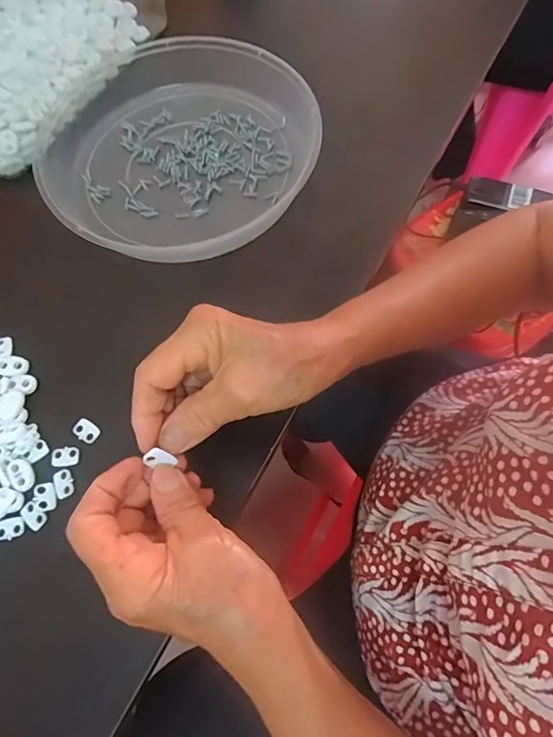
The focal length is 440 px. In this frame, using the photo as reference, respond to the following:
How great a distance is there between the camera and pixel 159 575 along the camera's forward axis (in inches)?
7.77

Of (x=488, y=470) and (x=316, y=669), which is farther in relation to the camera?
(x=488, y=470)

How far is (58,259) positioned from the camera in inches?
13.45

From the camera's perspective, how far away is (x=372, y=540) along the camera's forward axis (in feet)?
1.168

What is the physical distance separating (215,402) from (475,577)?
0.172m

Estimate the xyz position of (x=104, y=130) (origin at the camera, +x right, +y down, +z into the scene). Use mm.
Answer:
(-166, -229, 426)

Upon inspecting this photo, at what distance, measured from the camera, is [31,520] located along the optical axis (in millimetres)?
292

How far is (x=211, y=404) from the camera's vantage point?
234 mm

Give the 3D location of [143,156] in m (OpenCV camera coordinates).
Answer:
(-0.122, -0.195, 0.408)

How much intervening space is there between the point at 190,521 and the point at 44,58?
454 mm

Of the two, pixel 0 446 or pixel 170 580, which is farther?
pixel 0 446

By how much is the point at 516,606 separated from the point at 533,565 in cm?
2.2

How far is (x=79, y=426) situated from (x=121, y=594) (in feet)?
0.500

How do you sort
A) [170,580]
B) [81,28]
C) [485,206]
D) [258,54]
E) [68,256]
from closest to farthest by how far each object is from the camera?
[170,580]
[68,256]
[258,54]
[81,28]
[485,206]

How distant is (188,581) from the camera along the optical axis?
0.648 ft

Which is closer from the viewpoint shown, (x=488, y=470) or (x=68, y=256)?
(x=488, y=470)

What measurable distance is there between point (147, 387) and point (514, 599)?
0.212 metres

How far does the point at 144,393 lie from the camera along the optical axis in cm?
23.4

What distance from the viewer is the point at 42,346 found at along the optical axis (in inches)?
13.22

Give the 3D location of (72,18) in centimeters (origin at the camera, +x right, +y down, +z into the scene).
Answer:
(-21.3, -36.7, 46.3)

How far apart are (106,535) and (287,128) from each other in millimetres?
373

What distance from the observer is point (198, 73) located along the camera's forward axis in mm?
427

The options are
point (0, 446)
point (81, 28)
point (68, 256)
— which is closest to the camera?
point (0, 446)
